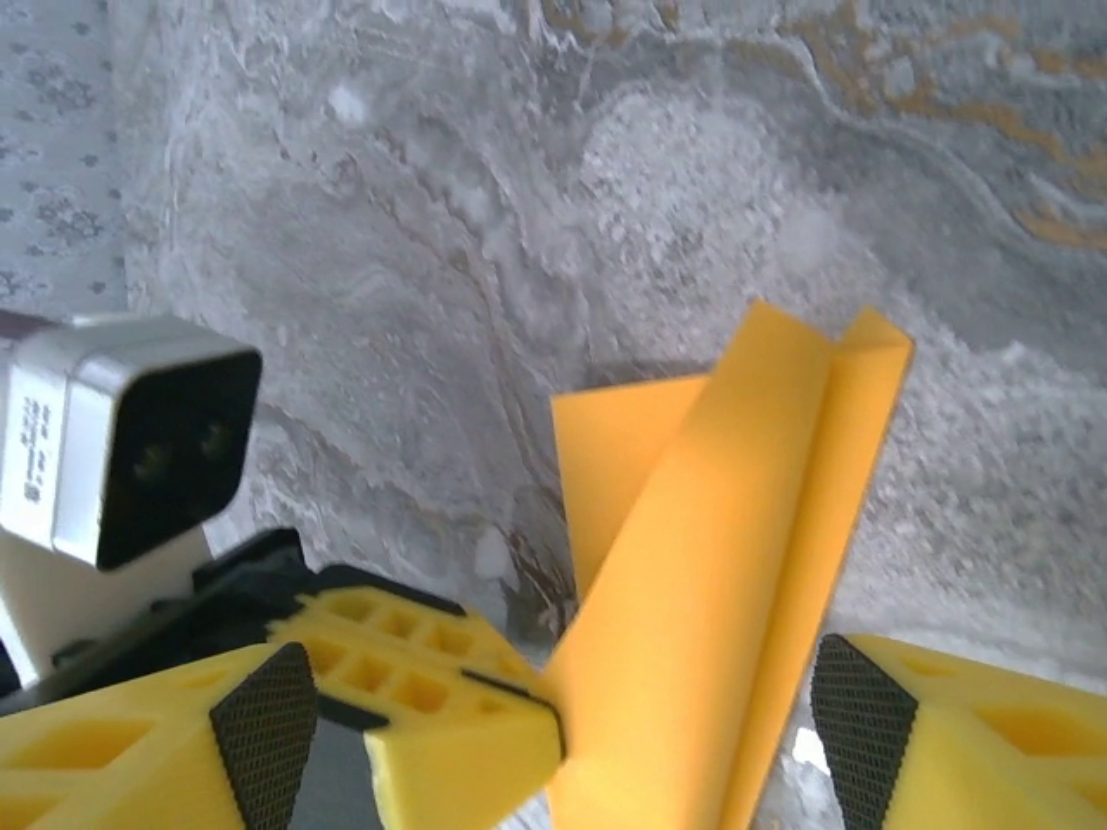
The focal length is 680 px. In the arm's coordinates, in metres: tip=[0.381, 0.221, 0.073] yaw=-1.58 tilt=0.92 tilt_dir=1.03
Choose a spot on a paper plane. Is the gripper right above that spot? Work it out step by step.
Paper plane: pixel (727, 555)
Where the gripper would land: (735, 606)
Offset right in the picture: about -0.001 m
Offset up in the picture: about 0.010 m
Picture right, in the arm's axes = (cos(yaw), sin(yaw)) = (cos(-1.58), sin(-1.58)) = (-0.009, -1.000)
Picture up, in the arm's axes = (-sin(yaw), cos(yaw)) = (1.000, -0.009)
Move = offset right * picture right + offset up * picture up = -0.001 * (-0.009, -1.000) + 0.010 * (1.000, -0.009) = (0.010, 0.001) m
Target = tip + move = (0.381, 0.221) + (0.010, 0.001) = (0.391, 0.222) m
Distance to move = sqrt(0.010^2 + 0.001^2) = 0.010 m
Lined up (within 0.02 m)? 0.010 < 0.02, so yes
